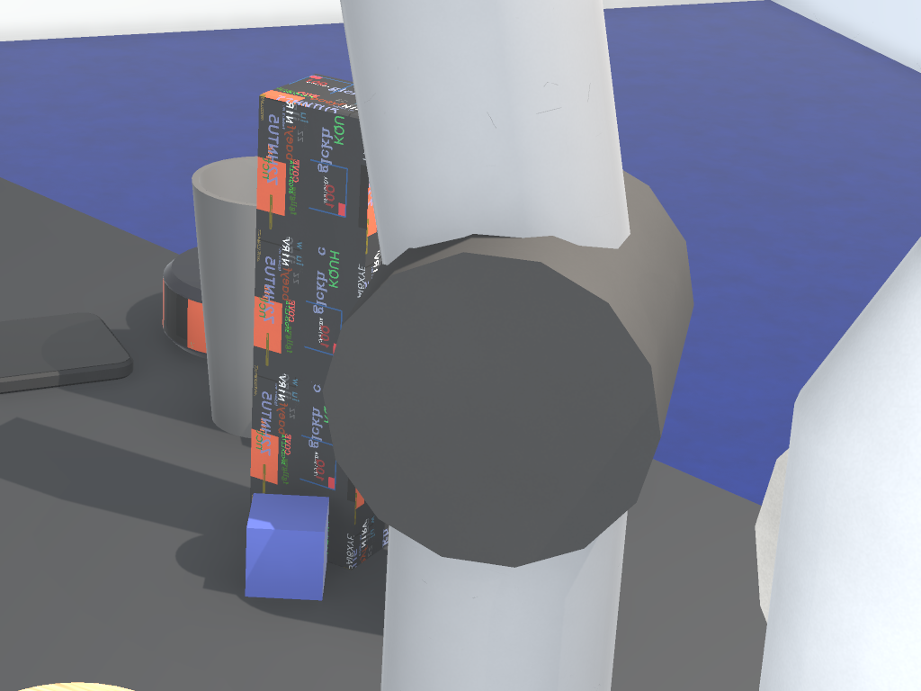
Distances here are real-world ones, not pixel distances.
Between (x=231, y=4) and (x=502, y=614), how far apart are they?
3783mm

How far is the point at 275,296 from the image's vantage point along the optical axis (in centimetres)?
87.8

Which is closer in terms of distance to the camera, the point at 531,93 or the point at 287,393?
the point at 531,93

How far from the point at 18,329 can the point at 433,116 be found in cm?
54.1

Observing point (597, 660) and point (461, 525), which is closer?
point (461, 525)

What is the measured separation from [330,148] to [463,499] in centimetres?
26.1

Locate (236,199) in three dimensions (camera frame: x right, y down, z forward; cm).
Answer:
(-10.0, -6.6, 101.7)

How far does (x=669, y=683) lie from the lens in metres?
0.836

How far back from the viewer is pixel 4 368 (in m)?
1.045

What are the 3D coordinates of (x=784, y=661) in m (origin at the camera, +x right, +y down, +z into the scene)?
(0.072, 0.070, 0.499)

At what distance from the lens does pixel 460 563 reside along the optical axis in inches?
25.14

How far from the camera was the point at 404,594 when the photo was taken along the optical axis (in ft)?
2.160

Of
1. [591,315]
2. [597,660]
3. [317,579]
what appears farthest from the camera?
[317,579]

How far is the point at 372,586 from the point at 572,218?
1.054ft

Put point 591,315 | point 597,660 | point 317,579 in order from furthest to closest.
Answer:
point 317,579
point 597,660
point 591,315

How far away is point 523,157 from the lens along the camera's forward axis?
0.593m

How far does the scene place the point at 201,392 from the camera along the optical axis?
3.453 ft

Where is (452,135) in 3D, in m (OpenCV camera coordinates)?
(-0.002, -0.055, 0.591)

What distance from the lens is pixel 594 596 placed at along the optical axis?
2.142ft

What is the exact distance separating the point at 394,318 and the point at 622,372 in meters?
0.062

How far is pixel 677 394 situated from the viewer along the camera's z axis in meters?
2.850

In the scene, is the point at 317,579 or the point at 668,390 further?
the point at 317,579

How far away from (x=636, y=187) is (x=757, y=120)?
336.4 cm
